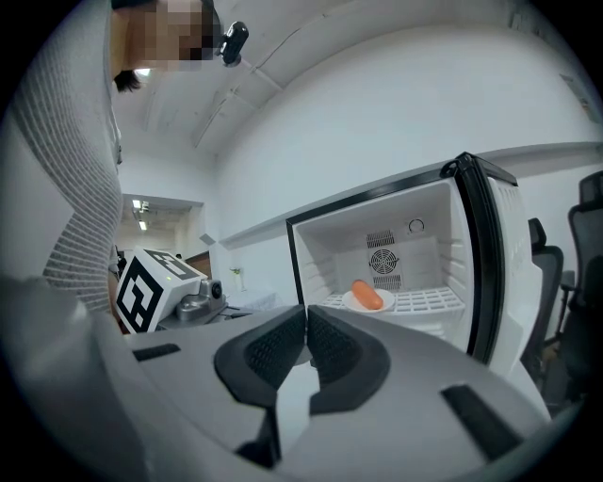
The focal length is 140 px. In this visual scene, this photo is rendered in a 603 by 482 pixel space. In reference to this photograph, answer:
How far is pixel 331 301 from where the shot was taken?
401mm

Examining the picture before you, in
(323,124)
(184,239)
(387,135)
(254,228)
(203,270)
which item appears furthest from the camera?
(184,239)

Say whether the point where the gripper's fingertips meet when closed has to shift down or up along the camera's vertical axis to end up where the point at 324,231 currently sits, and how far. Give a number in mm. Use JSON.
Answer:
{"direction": "up", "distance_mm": 75}

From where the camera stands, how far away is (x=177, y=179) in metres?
1.769

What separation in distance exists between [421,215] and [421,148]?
61.2 centimetres

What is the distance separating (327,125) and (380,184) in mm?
644

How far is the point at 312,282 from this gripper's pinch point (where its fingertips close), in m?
0.299

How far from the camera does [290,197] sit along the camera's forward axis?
3.787ft

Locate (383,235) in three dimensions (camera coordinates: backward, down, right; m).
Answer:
(-0.434, -0.008, 0.265)

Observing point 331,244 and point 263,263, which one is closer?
point 331,244

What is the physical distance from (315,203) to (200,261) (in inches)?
108.30

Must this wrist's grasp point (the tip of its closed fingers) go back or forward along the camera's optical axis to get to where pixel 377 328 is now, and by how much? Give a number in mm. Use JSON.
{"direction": "back", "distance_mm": 38}

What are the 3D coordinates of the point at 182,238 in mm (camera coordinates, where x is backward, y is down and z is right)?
(-3206, 12, -3305)

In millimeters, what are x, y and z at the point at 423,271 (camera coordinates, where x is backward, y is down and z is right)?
(-357, 103, 369)

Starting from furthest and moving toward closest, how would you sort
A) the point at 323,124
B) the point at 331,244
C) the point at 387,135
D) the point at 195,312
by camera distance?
the point at 323,124 → the point at 387,135 → the point at 331,244 → the point at 195,312

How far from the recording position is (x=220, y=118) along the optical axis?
5.164 feet

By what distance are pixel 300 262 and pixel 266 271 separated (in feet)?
4.170

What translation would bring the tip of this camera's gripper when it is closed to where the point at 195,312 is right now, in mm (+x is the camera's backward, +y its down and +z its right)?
(1, 16, -94)

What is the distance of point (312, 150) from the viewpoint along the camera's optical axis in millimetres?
1032

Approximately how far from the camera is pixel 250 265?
5.650ft

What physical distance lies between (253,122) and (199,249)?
7.976 ft

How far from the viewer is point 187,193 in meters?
1.890

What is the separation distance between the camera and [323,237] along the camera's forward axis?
19.14 inches

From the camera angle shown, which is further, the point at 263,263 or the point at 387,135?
the point at 263,263

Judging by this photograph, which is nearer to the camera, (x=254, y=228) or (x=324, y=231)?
(x=324, y=231)

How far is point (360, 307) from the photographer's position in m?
0.310

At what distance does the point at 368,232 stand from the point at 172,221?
17.043ft
